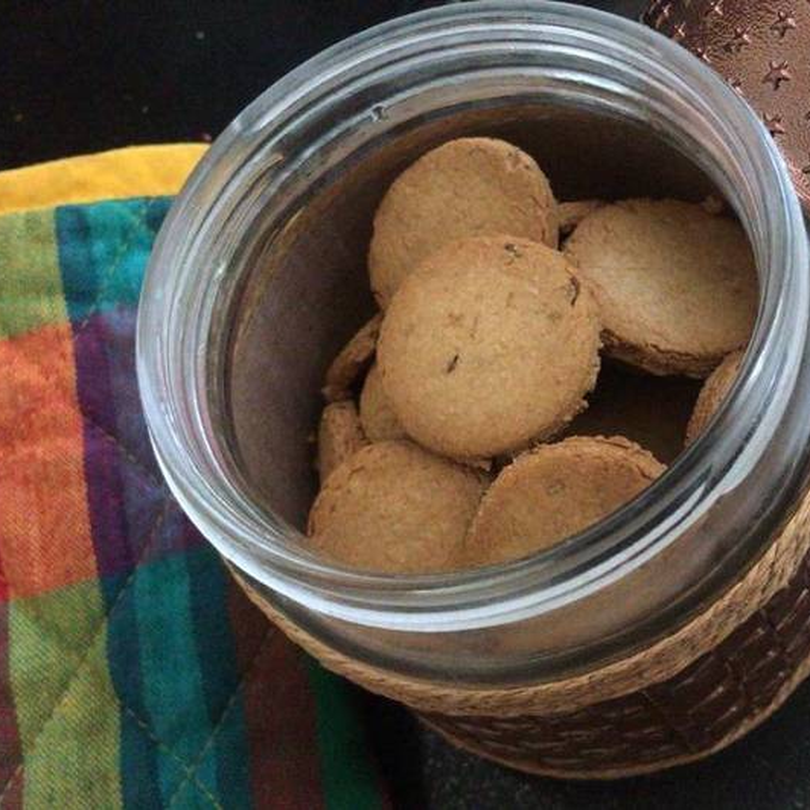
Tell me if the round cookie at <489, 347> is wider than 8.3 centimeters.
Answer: nope
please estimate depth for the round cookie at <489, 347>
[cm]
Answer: 42.7 centimeters
